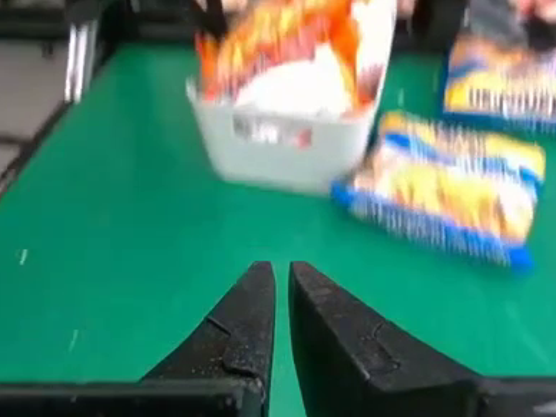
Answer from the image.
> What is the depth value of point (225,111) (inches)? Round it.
13 inches.
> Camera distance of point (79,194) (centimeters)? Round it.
Around 38 centimeters.
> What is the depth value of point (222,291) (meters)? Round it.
Point (222,291) sits about 0.31 meters away.
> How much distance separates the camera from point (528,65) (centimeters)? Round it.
Looks like 42 centimeters.
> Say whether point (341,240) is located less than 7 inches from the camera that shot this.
nope
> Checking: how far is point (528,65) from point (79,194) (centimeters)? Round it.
Straight line: 40 centimeters.
